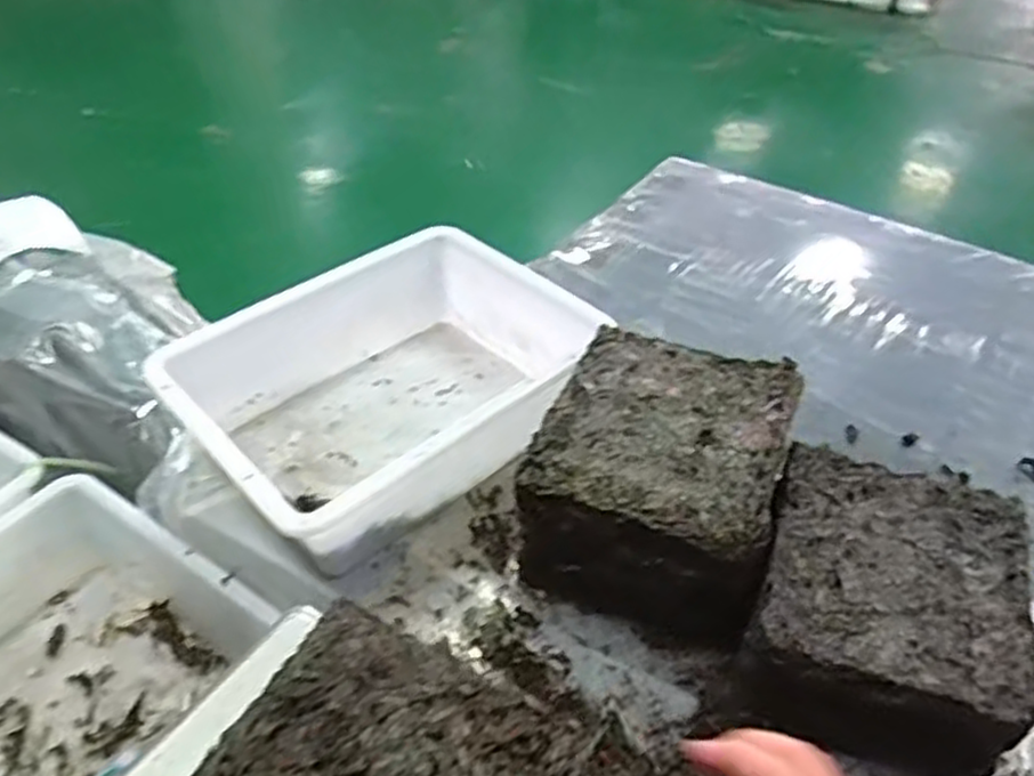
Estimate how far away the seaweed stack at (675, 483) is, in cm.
69.0
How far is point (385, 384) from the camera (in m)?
0.75
